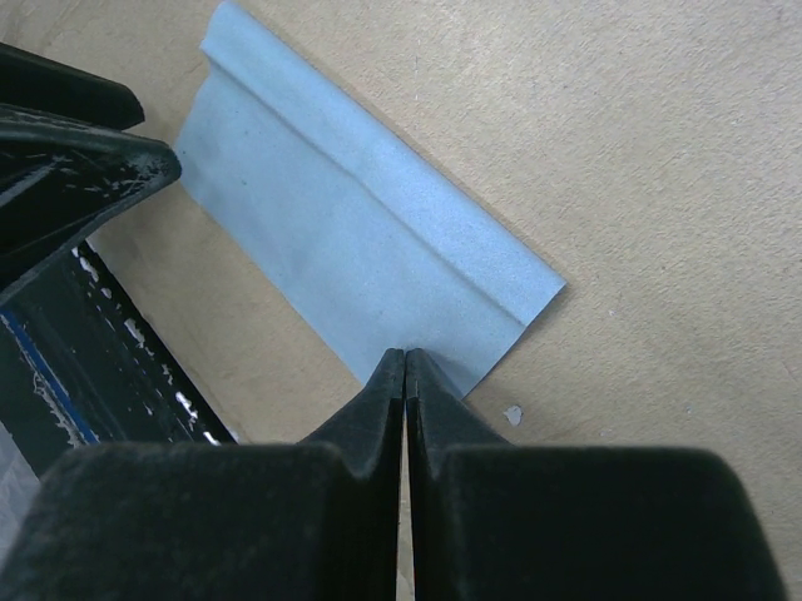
* **the light-blue cloth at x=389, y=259 lateral offset from the gripper axis:** left: 0.5 centimetres
* **the light-blue cloth forward distance from tips along the approach axis:** 2.5 centimetres
